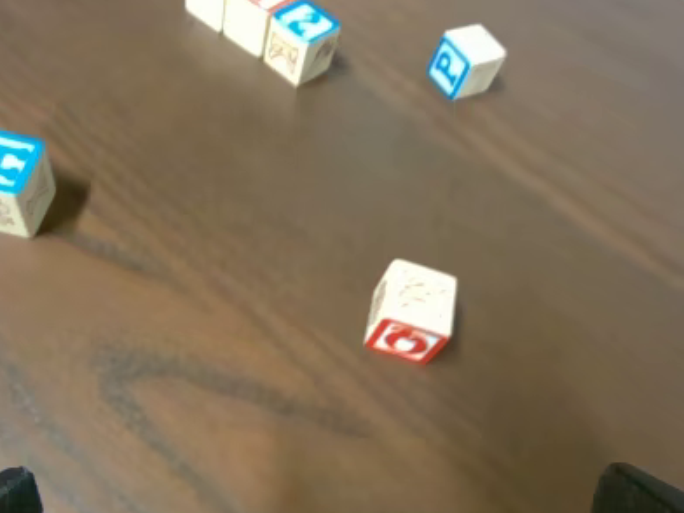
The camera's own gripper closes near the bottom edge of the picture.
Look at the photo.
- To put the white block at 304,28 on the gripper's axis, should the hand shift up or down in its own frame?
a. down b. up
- b
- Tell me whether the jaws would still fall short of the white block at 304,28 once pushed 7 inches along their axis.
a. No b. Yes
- b
